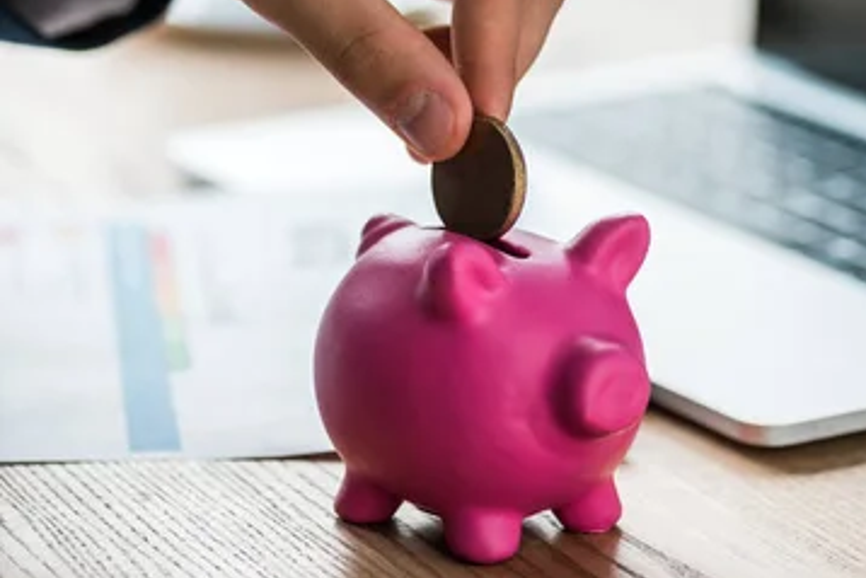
required jaw opening for the pink piggy bank:
8.0cm.
the pink piggy bank at pixel (485, 378) → the gold coin at pixel (482, 182) length:
5.4cm.
width of the gold coin:
2.8cm.
the gold coin depth:
86.0cm.
